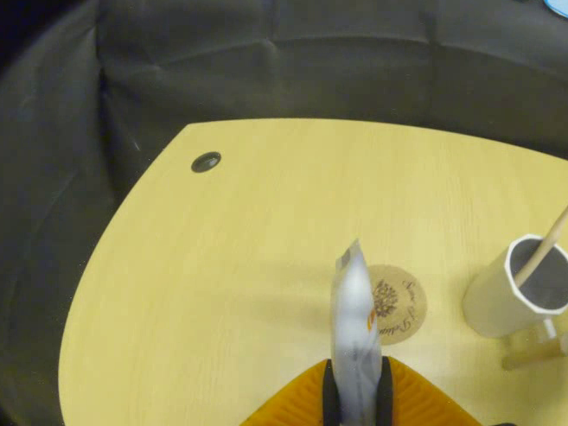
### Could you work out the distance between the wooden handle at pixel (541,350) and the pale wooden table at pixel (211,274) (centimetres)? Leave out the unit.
35.5

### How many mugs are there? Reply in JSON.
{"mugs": 1}

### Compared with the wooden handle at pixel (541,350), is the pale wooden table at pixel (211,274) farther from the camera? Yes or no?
yes

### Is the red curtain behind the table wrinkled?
It's wrinkled, but black, not red.

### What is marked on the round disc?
A dark printed emblem with lettering

